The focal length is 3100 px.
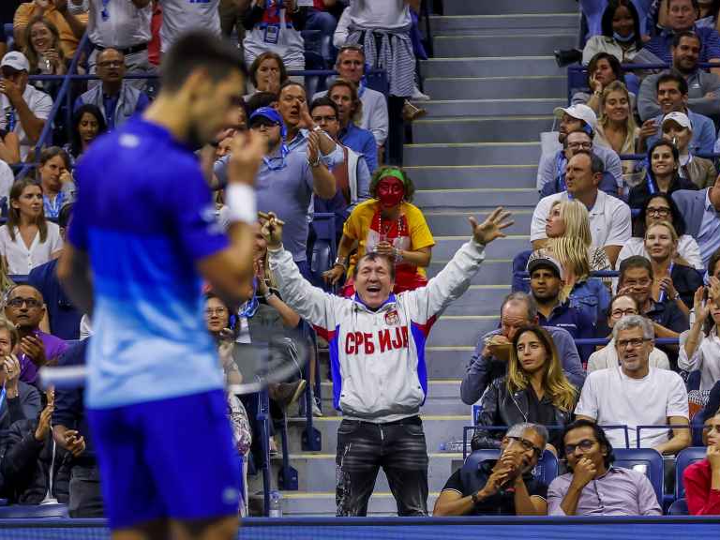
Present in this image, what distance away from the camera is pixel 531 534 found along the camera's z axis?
1143cm

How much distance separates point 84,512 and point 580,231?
4.87 meters

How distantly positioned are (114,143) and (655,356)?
35.6 feet

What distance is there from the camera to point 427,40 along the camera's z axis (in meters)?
28.4

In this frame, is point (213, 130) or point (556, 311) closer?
point (213, 130)

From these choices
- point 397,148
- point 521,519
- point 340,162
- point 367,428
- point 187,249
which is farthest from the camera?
point 397,148

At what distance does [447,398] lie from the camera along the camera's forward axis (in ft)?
67.0

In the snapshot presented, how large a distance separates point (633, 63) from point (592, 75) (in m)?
1.53

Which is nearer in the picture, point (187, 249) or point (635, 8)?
point (187, 249)

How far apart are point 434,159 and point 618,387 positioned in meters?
9.29

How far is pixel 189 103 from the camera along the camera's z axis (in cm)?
713

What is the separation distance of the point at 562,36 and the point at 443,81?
1535 millimetres

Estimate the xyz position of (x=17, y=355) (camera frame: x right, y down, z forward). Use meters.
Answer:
(-1.95, 0.49, 17.62)

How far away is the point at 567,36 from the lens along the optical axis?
1119 inches

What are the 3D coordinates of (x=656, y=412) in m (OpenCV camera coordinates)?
(1.59, 0.76, 16.59)

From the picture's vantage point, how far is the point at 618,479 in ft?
49.7

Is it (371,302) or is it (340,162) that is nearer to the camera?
(371,302)

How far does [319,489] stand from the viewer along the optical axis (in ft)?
61.9

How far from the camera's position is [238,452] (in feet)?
53.7

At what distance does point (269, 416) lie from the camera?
17924 mm

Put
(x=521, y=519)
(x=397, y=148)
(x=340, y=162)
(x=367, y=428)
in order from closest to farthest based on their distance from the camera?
(x=521, y=519)
(x=367, y=428)
(x=340, y=162)
(x=397, y=148)

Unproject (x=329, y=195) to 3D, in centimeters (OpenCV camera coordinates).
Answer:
(-20, -49, 2020)

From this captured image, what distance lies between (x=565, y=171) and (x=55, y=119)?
6.05 metres
